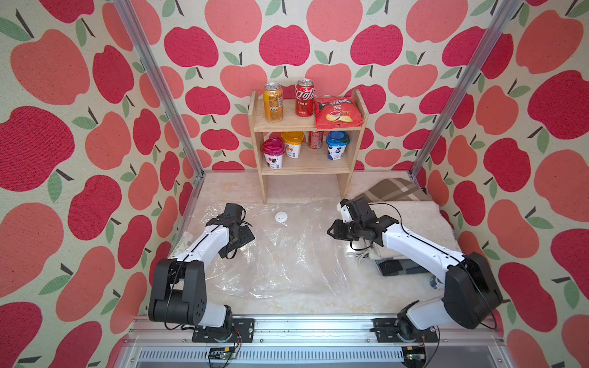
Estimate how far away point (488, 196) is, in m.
0.79
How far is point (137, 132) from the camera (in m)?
0.77
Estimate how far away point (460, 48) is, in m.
0.81
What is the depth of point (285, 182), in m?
1.19
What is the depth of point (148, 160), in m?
0.85
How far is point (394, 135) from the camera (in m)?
1.11
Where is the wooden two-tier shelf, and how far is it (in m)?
(311, 163), 0.982 m
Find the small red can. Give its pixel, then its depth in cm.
(315, 139), 98.0 cm
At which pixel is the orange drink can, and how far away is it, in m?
(273, 92), 0.714 m
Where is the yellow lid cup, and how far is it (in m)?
(293, 141), 0.924 m
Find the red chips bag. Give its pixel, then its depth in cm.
(330, 113), 76.2 cm
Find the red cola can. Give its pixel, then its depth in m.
(304, 90), 0.731 m
